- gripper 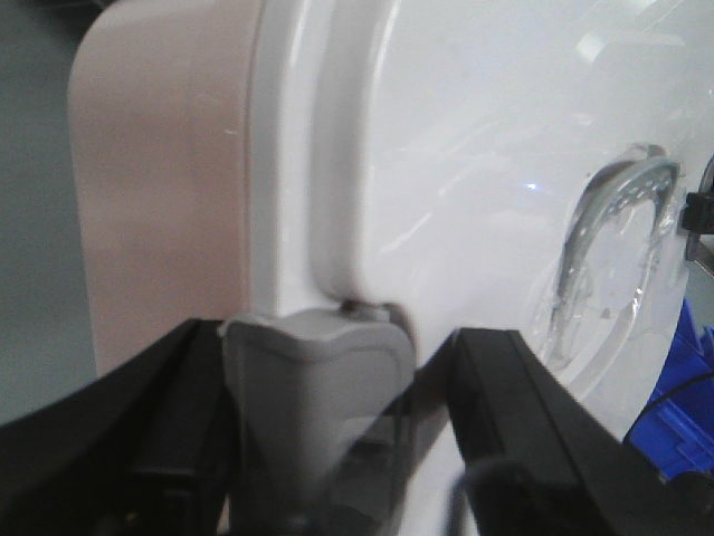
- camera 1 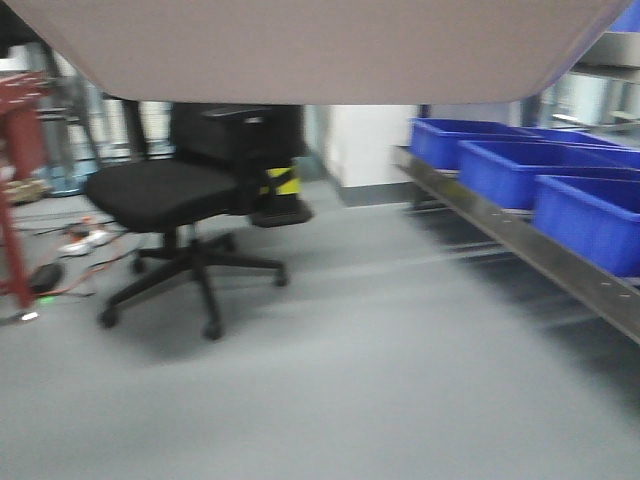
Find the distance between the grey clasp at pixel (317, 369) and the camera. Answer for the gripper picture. Looking through the camera, the grey clasp at pixel (317, 369) is about 8.8cm away.
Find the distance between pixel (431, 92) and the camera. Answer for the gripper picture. The depth of pixel (431, 92) is 9.5cm.
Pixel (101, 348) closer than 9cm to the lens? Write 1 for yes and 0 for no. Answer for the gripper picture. 0
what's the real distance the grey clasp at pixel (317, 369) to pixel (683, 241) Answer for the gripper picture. Between the grey clasp at pixel (317, 369) and pixel (683, 241), the distance is 24.4cm.
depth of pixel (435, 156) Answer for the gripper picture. Seen from the camera, pixel (435, 156) lies at a depth of 10.2cm.
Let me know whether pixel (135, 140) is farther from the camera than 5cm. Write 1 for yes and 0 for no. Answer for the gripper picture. 1
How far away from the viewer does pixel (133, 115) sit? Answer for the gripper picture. The distance from the camera to pixel (133, 115) is 10.1cm.
